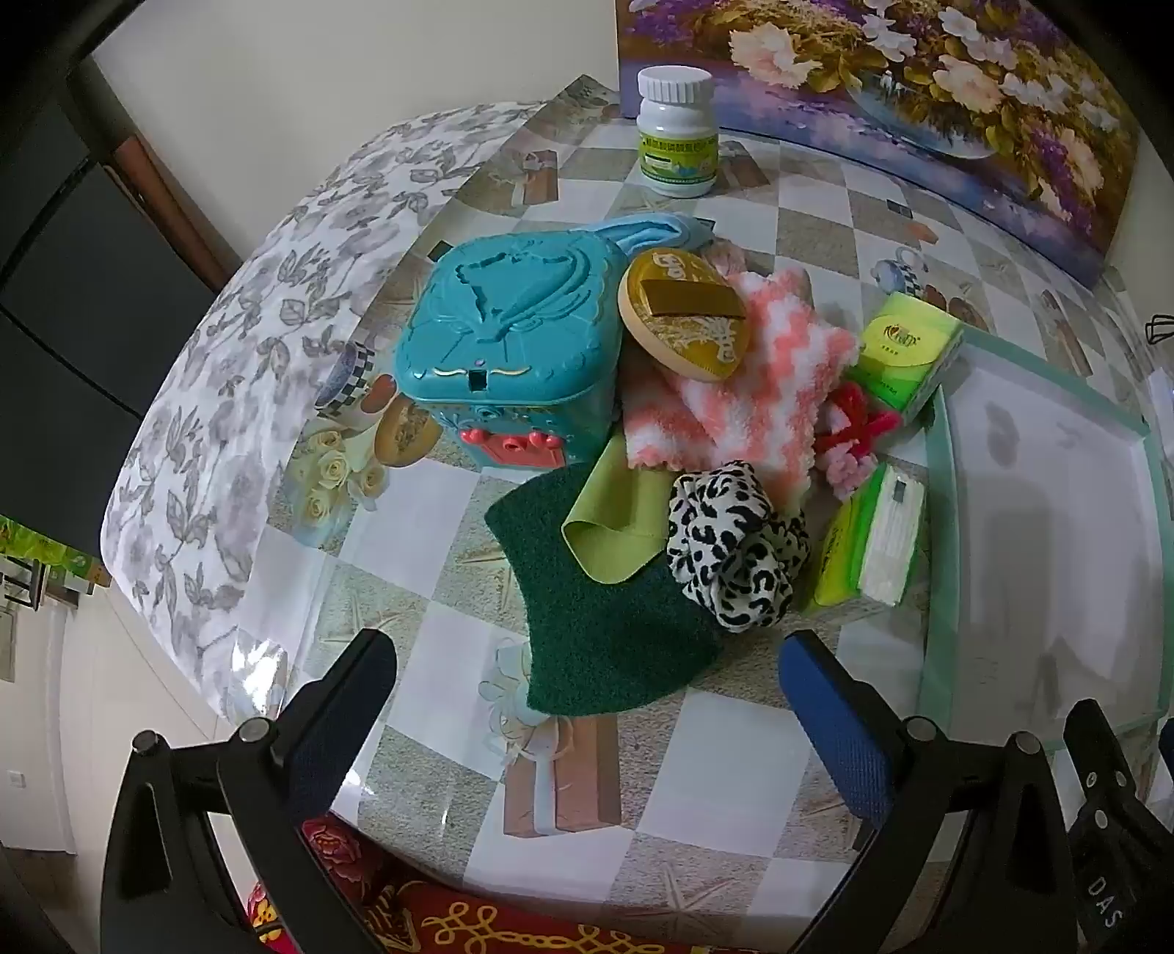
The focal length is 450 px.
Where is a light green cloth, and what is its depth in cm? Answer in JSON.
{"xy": [610, 533], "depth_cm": 14.6}
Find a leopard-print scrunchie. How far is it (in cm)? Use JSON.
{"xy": [734, 555], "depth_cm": 11.6}
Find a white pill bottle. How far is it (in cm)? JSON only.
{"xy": [676, 133], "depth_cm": 19.6}
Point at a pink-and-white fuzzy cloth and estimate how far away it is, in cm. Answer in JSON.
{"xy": [756, 382], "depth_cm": 13.6}
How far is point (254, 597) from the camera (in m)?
0.193
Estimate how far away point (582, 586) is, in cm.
14.8
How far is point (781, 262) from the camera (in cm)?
20.4
